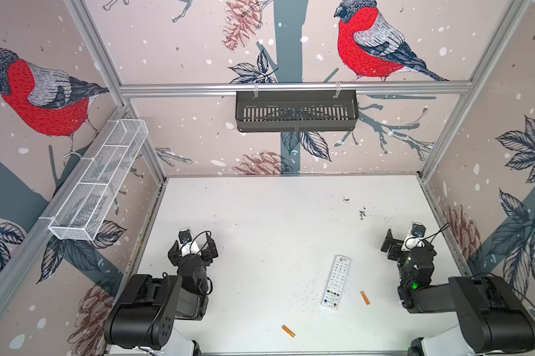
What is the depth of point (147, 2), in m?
0.795
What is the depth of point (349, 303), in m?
0.874
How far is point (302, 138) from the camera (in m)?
1.167
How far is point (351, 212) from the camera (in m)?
1.116
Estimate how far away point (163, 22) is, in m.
0.841
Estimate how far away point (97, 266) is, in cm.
86.9
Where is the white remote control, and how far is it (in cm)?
(333, 296), 87.0 cm
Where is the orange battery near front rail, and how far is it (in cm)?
(284, 327), 82.8 cm
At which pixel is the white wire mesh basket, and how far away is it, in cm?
(83, 212), 72.8 cm
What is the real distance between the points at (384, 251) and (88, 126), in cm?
101.0
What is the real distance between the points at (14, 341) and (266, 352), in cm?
59.1
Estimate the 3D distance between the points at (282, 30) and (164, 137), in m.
0.629
